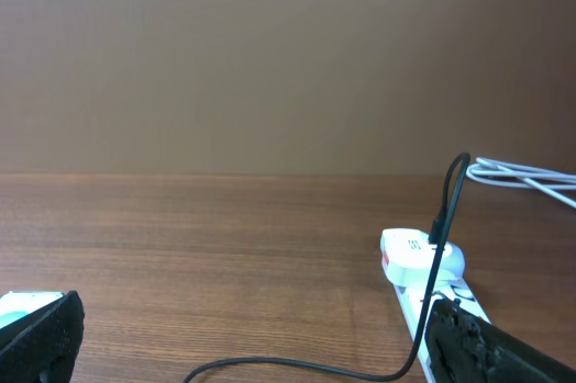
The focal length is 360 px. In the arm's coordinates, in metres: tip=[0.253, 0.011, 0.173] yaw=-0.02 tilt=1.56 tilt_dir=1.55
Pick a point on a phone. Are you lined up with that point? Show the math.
Phone: pixel (19, 302)
Spot straight below the gripper: below the image
Error right in the image ≈ -0.240 m
Error up in the image ≈ 0.195 m
Image right, in the arm's axes = (cos(yaw), sin(yaw)) = (cos(-0.02), sin(-0.02)) = (1.000, -0.020)
Image up, in the arm's axes = (-sin(yaw), cos(yaw)) = (0.020, 1.000)
Move = error right × image right + error up × image up = -0.240 × (1.000, -0.020) + 0.195 × (0.020, 1.000) = (-0.236, 0.200) m
New position = tip + move = (0.253, 0.011) + (-0.236, 0.200) = (0.017, 0.211) m
Distance to move = √((-0.236)² + 0.200²) = 0.309 m
Lined up (within 0.02 m)? 0.309 ≥ 0.02, so no
